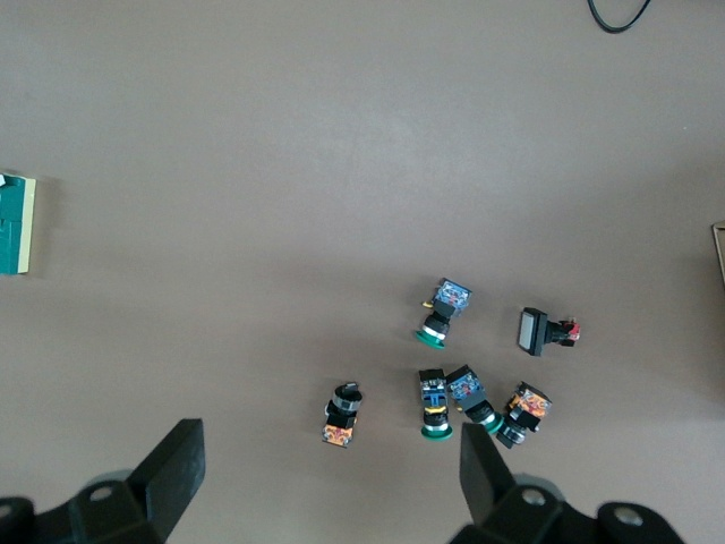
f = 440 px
Question: Estimate the real-world distance between the load switch at pixel column 15, row 224 and the spot at column 161, row 184.
Answer: 18.2 centimetres

Question: how far the spot at column 679, row 145 from the spot at column 254, row 228
Answer: 49.6 centimetres

Question: Estimate the camera's range to the load switch at pixel column 15, row 224.
Answer: 52.4 centimetres

